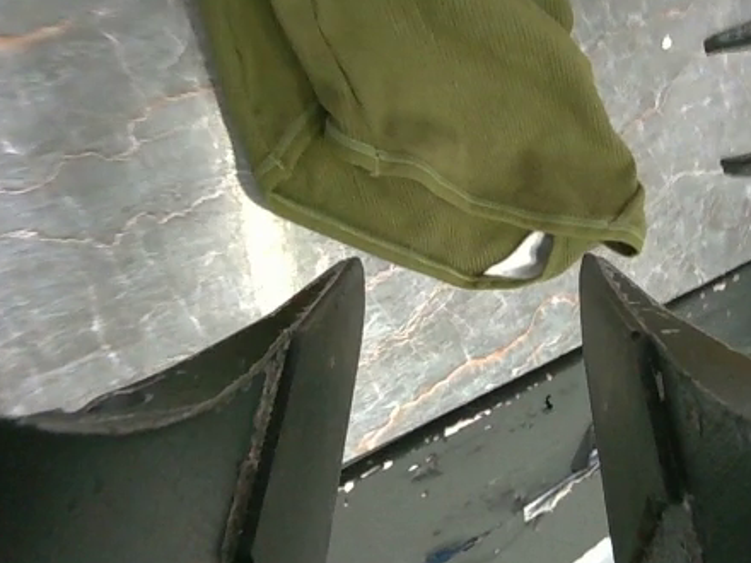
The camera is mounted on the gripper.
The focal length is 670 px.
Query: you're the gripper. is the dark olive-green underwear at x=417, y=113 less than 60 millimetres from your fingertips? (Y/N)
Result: N
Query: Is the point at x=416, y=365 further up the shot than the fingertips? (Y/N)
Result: N
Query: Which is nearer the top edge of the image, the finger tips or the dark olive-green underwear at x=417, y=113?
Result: the dark olive-green underwear at x=417, y=113
